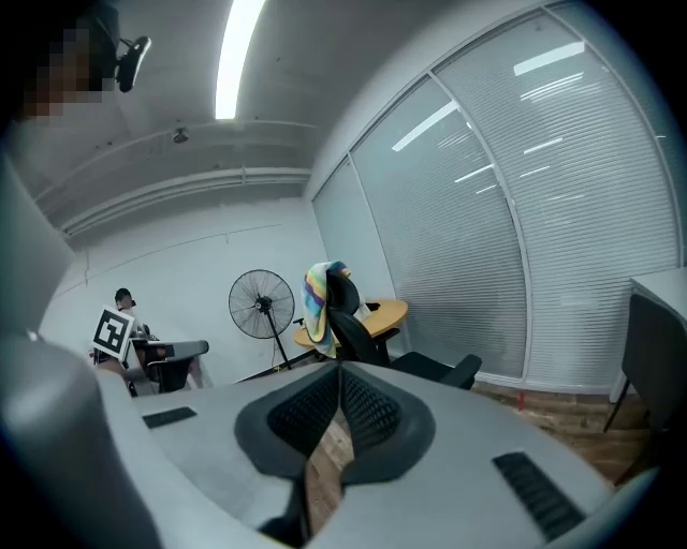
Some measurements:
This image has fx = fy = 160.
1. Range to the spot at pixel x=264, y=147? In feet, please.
6.8 feet.
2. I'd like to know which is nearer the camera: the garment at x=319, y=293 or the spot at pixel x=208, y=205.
The garment at x=319, y=293.
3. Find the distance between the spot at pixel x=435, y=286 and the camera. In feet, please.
3.8 feet.
